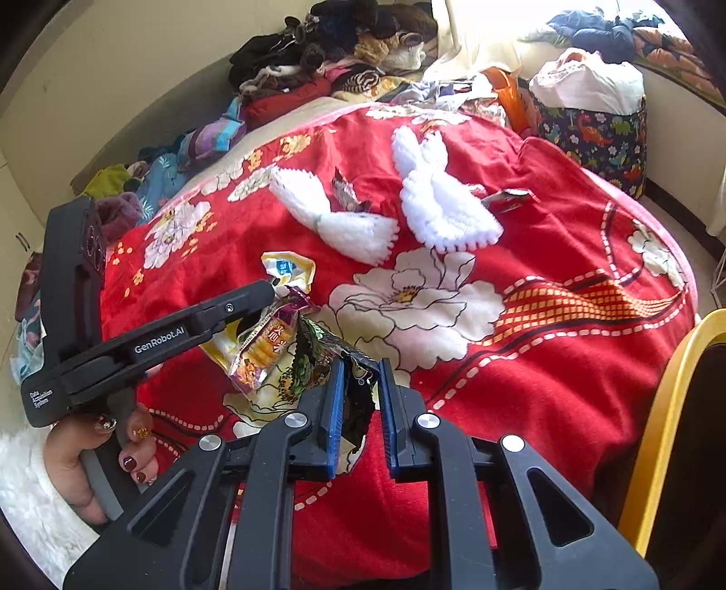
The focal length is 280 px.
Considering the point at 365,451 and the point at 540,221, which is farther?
the point at 540,221

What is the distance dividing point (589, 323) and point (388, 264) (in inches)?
6.04

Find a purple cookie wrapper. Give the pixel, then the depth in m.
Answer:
[263,350], 0.169 m

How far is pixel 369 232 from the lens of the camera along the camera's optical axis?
0.189m

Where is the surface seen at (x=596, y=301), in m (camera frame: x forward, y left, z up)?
(0.136, -0.157, -0.002)

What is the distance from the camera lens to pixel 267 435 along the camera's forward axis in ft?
0.228

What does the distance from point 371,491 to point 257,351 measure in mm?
108

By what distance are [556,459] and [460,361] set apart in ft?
0.268

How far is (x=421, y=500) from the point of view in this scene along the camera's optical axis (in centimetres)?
10.2

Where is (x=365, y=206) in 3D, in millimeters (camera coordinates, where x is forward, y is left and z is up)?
(238, -3, 81)

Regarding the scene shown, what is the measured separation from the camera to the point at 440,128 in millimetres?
319

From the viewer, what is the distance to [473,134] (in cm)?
28.6

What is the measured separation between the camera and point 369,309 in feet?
0.569

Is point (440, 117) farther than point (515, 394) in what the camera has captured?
Yes

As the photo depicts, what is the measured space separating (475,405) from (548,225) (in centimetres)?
14.4

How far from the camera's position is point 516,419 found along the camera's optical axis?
11.5 cm

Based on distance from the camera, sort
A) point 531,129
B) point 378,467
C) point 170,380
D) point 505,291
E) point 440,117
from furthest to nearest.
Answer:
point 531,129
point 440,117
point 170,380
point 505,291
point 378,467

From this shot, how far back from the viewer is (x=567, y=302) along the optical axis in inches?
5.52
